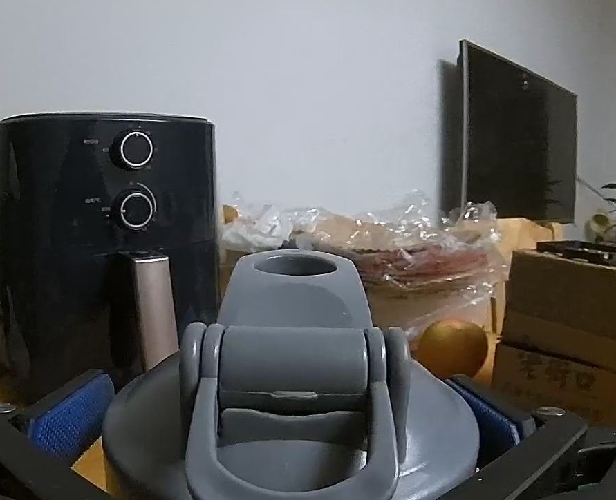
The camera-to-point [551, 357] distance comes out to 437 mm.
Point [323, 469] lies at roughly 83 mm from the camera.
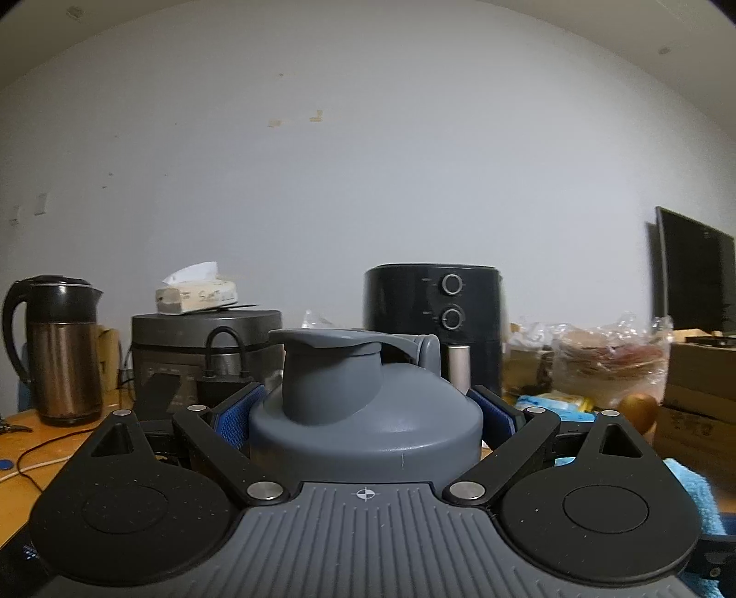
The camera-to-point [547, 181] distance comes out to 1059 mm.
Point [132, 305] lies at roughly 954 mm from the camera.
